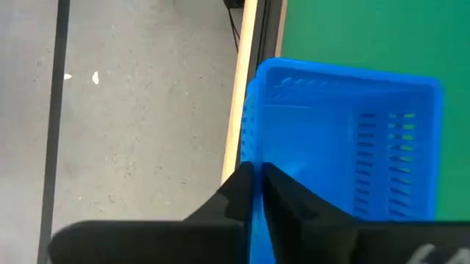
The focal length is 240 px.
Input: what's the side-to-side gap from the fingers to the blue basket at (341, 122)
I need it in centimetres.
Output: right 6.5 centimetres
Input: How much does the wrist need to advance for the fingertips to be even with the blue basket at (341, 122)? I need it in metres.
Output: 0.068 metres
